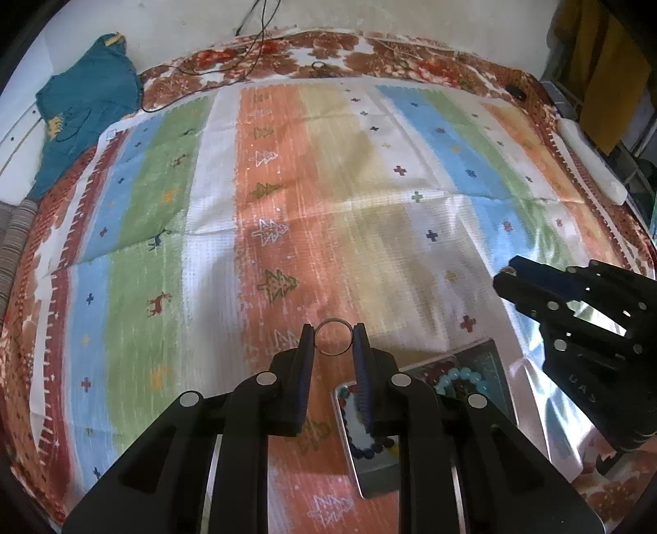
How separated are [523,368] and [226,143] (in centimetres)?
51.8

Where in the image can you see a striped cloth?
(369, 213)

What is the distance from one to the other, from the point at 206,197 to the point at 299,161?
0.14m

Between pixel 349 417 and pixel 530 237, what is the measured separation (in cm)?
37.2

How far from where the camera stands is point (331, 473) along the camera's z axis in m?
0.17

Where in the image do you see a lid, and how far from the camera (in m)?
[369,464], 0.178 m

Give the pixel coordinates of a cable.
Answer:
(262, 35)

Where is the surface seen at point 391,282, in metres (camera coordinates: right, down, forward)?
(0.063, 0.013, 0.265)

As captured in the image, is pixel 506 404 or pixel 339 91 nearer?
pixel 506 404

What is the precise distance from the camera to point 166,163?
32.5 centimetres

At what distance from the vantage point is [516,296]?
0.12m

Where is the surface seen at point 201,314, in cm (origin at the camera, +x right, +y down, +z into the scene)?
(-13.3, 4.4, 22.9)

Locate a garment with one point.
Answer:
[86,107]

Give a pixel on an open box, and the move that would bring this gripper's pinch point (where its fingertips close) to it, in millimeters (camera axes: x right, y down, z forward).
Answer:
(488,361), offset (135, 43, 47)

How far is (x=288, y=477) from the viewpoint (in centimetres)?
16.4

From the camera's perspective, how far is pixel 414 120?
16.48 inches

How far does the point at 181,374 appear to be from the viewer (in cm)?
19.8

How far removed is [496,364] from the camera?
17.0 cm

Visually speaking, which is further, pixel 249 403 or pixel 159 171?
pixel 159 171

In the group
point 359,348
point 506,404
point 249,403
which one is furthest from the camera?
point 506,404

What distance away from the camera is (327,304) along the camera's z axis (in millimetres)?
251

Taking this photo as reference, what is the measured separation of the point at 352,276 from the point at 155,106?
2.168 ft
